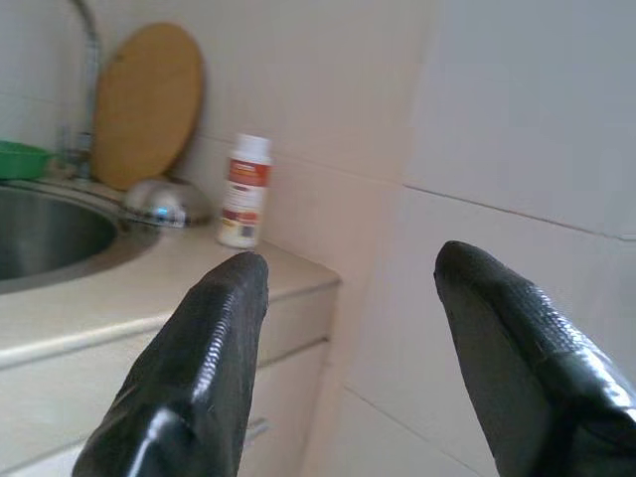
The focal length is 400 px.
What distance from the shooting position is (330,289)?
0.46 meters

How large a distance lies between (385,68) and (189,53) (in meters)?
0.36

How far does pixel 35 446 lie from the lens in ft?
0.79

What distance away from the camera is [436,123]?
0.39m

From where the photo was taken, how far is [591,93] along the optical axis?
310 mm

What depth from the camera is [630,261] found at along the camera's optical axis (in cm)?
29.6

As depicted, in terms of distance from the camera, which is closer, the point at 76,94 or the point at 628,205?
the point at 628,205

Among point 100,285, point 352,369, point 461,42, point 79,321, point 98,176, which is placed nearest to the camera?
point 79,321

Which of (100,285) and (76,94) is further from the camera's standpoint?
(76,94)

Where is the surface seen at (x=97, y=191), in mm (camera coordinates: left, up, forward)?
(349, 64, 633)

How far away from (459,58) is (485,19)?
0.119 feet

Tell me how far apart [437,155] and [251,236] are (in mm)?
231

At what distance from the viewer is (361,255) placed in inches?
17.78

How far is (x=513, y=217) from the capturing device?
0.35 metres

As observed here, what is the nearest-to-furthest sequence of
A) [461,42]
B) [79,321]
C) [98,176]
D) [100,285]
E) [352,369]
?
[79,321] → [100,285] → [461,42] → [352,369] → [98,176]

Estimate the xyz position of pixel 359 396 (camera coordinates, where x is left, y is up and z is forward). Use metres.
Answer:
(-0.046, -0.186, 0.453)

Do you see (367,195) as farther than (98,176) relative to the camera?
No

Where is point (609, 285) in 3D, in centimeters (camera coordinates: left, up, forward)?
(-22.1, -4.1, 30.4)

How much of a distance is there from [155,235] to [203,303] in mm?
437

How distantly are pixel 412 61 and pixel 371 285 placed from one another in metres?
0.24

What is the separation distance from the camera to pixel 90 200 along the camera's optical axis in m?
0.57

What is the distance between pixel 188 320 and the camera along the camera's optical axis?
65mm

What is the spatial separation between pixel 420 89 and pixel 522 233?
0.17 m
